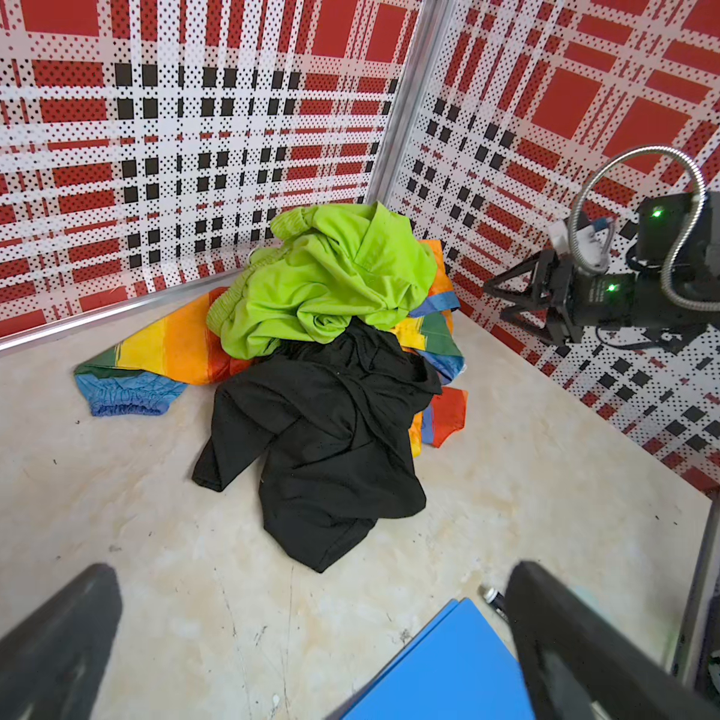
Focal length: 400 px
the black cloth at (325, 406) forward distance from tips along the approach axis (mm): 303
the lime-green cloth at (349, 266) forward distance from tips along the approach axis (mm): 402
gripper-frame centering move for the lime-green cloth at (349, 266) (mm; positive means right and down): [+53, +35]
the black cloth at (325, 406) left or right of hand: right
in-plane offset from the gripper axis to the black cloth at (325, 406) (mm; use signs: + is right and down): [+23, +152]
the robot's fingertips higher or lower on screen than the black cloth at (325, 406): lower
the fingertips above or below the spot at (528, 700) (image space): above
